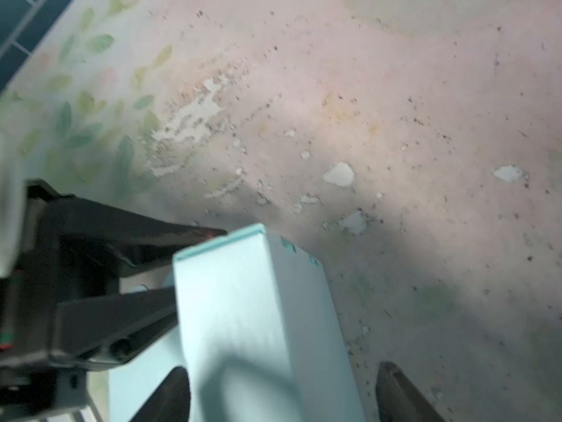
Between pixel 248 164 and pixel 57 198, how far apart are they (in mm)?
132

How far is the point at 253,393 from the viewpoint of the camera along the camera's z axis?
0.326 feet

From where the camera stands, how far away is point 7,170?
0.09 m

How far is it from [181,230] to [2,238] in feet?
0.26

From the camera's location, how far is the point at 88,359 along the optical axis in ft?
0.44

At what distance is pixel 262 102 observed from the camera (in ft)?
0.86

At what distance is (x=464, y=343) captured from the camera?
0.17m

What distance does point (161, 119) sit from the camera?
0.30 metres

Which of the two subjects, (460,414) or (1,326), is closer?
(1,326)

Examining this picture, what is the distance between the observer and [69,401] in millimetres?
144

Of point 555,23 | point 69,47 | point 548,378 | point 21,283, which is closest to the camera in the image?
point 21,283

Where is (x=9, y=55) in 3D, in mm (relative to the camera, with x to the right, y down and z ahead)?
(-424, -228, 463)

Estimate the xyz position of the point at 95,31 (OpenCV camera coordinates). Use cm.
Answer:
(-24.3, -21.9, 38.8)

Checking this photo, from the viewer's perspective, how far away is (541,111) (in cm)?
18.7

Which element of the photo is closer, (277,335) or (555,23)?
(277,335)

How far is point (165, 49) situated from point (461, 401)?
1.249ft

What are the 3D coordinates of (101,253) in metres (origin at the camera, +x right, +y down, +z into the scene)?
(-0.094, 0.021, 0.156)

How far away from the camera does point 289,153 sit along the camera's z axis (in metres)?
0.24

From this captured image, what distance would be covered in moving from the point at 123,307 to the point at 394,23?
26.3 centimetres

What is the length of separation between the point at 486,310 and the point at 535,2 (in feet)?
0.65

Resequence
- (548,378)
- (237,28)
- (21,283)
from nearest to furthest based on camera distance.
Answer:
(21,283)
(548,378)
(237,28)

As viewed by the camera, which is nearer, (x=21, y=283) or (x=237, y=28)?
(x=21, y=283)

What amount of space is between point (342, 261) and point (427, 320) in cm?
5.8
